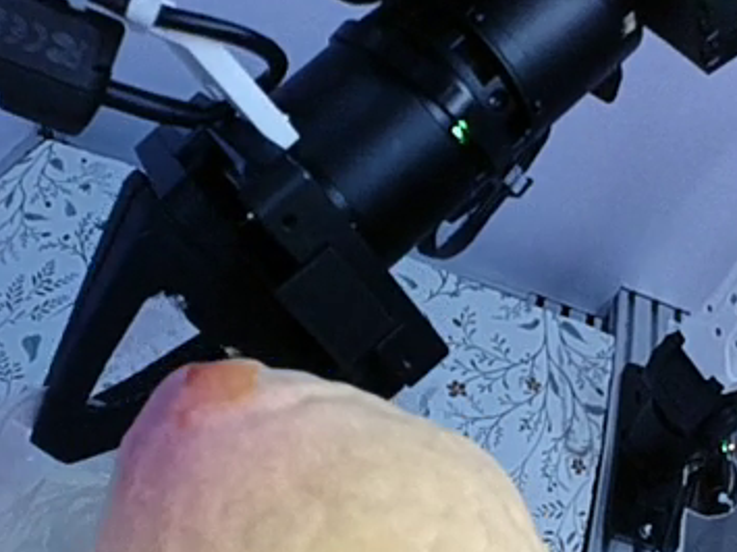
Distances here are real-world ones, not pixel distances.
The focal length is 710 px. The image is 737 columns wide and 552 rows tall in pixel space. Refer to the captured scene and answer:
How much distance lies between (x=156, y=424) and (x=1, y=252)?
0.670 metres

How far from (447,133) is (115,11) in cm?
8.1

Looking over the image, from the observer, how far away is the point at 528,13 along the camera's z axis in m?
0.165

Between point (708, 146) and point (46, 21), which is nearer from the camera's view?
point (46, 21)

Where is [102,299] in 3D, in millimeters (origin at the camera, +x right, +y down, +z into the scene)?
(-64, 5, 163)

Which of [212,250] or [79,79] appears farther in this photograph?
[212,250]

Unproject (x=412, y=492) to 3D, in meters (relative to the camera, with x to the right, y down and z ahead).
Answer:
(0.005, 0.025, 0.078)

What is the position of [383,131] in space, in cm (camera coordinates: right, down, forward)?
(0.4, -3.4, 16.4)

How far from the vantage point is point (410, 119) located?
0.164 m

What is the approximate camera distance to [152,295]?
0.535 ft

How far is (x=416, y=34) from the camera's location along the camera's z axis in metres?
0.167

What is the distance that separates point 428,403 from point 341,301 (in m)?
0.477

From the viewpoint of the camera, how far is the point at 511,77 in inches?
6.56

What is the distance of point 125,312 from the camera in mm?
165

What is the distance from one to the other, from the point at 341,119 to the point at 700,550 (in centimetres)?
54.7

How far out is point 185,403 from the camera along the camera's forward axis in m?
0.087

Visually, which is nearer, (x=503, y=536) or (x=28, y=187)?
(x=503, y=536)

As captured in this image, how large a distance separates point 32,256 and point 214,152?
585mm

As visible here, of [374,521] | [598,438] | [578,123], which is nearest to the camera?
[374,521]

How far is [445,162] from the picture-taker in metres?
0.169

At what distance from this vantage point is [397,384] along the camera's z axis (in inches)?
6.47

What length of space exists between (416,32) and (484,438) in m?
0.478

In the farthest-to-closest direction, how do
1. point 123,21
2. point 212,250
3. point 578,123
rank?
1. point 578,123
2. point 212,250
3. point 123,21
